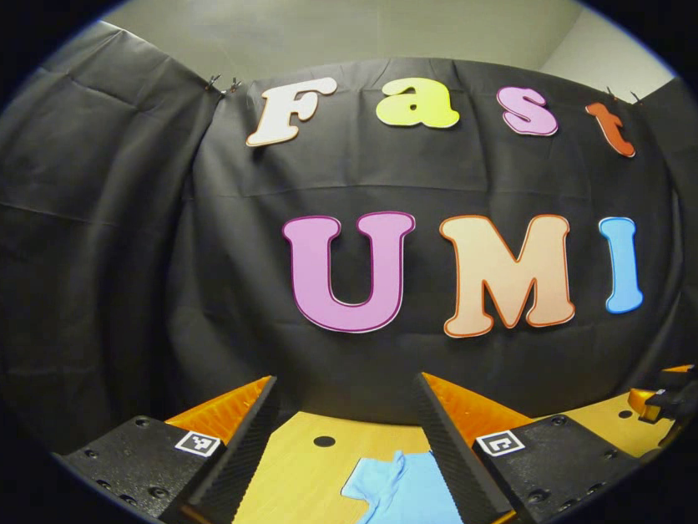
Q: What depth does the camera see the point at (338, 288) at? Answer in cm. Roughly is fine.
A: Roughly 60 cm from the viewpoint.
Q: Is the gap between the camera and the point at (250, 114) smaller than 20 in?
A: No
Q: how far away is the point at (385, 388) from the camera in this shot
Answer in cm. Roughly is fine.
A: It's roughly 56 cm from the lens.
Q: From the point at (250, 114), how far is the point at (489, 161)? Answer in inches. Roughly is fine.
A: Roughly 29 in.
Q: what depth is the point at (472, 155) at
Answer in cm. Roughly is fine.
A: Its depth is about 56 cm.
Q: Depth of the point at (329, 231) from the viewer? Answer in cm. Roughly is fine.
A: About 60 cm from the camera.
